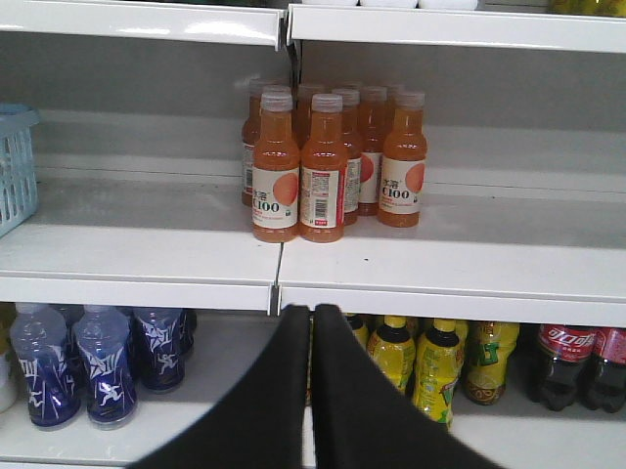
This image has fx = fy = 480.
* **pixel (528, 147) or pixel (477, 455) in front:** Pixel (477, 455).
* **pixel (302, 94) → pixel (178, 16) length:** 25.6 cm.
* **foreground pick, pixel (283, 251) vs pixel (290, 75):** Pixel (283, 251).
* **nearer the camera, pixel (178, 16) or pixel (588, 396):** Pixel (178, 16).
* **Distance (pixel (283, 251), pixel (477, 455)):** 58.6 cm.
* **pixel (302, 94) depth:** 68.0 cm.
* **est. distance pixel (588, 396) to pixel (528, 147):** 42.4 cm.
